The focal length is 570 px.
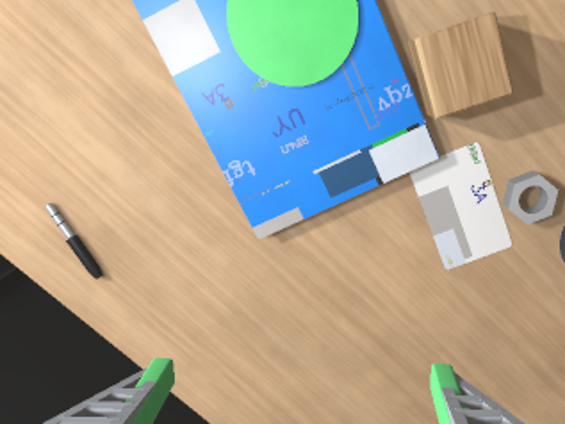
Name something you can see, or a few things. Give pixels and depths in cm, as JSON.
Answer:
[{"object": "nut", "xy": [539, 207], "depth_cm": 40.3}, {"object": "coaster", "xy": [293, 15], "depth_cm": 38.3}, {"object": "book", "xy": [250, 114], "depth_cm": 40.6}, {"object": "card", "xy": [460, 205], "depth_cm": 41.8}, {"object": "plug", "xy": [75, 243], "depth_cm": 45.2}, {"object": "block", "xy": [460, 66], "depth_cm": 34.9}]

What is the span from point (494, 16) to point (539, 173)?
12.7 centimetres

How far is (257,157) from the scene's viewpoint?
1.353 ft

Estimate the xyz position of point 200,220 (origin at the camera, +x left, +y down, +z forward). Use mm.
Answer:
(62, 7, 445)

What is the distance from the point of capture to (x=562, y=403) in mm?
448

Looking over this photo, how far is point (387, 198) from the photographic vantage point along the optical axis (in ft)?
1.391

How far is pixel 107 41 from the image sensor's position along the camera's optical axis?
0.421 metres

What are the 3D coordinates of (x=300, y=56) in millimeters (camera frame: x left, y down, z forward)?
(-13, -103, 389)

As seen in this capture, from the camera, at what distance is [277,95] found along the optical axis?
40.0cm

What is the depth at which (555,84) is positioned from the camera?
1.283ft

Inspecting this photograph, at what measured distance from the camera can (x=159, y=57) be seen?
1.376 ft

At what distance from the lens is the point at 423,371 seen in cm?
45.5
